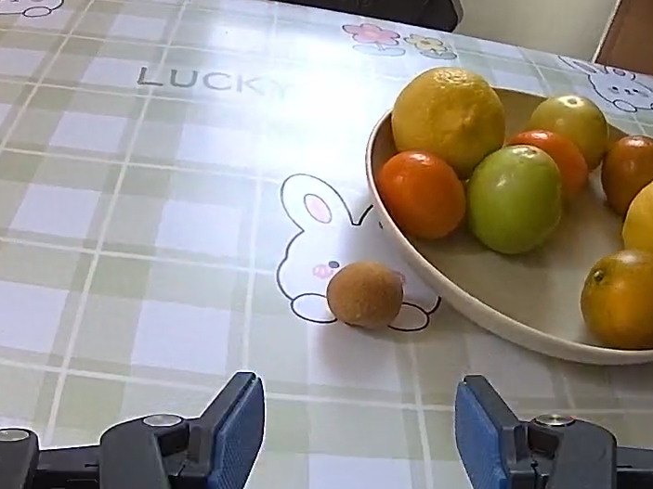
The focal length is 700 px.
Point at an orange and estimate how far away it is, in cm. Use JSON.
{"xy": [424, 196], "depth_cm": 29.5}
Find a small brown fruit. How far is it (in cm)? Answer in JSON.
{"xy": [367, 296], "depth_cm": 26.3}
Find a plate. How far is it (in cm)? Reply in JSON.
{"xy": [527, 301], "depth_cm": 29.7}
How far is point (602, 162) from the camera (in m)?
0.359
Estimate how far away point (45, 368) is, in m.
0.225
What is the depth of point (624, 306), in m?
0.266
